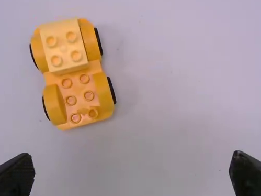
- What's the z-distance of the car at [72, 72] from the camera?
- 7 inches.
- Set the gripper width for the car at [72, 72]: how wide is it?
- 2 inches.
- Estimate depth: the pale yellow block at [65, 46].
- 7 inches.
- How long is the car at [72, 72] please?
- 4 inches.
